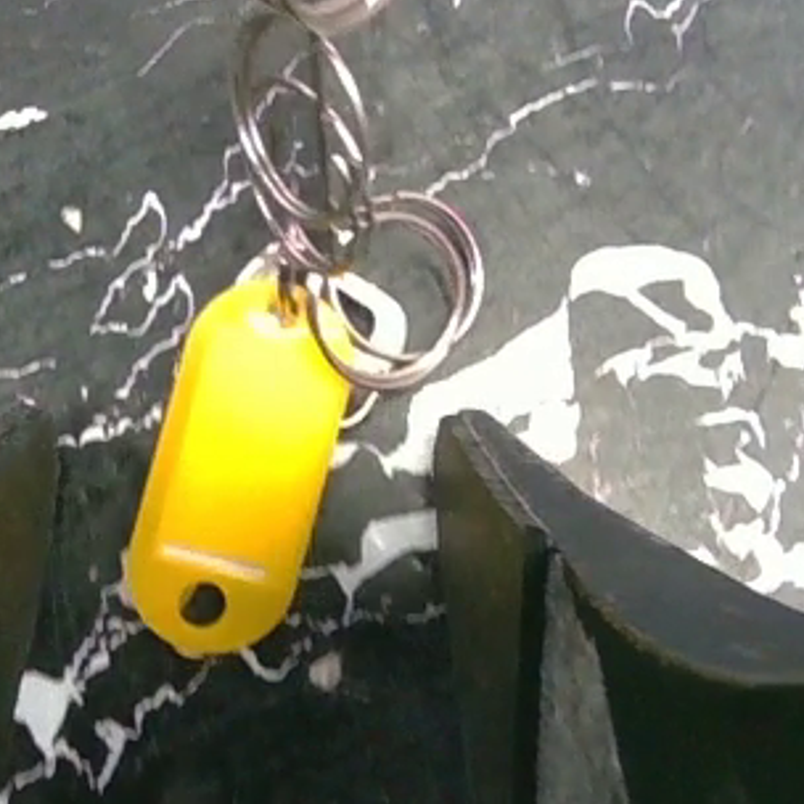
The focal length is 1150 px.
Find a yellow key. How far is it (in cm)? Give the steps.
Location: (260, 392)
Edges: (189, 657), (285, 305)
Size in the image = √((285 − 189)² + (657 − 305)²) = 365 px
True size ≈ 4.6 cm
Distance from the camera = focal length × true size ÷ size in the image = 1150 × 4.6 ÷ 365 = 14.5 cm
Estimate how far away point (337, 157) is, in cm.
16.4
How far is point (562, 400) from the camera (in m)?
0.15
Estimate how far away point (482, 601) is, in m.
0.11
